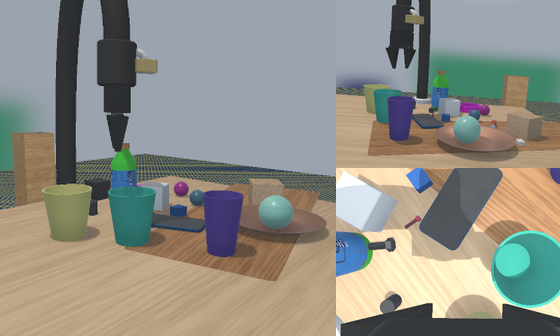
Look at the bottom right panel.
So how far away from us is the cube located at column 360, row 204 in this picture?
25.8 centimeters
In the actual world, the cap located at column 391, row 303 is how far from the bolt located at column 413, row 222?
12.5 centimeters
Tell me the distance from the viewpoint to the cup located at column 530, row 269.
28.0 centimeters
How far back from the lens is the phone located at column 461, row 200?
28.9 centimeters
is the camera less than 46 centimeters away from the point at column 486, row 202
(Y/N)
Y
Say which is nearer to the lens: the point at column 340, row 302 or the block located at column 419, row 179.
The block located at column 419, row 179
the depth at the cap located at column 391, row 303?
29.0 centimeters
